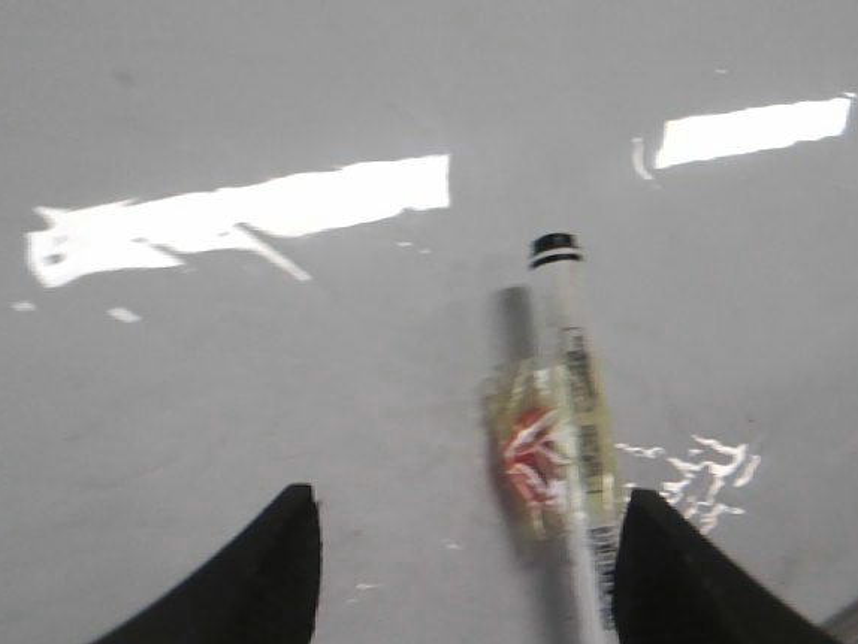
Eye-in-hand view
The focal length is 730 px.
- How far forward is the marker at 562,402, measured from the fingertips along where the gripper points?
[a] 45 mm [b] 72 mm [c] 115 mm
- [b]
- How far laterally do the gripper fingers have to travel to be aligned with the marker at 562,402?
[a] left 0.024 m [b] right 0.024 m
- [b]
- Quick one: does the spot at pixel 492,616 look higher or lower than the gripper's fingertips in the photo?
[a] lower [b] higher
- [a]
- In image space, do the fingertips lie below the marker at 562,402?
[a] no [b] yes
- [b]
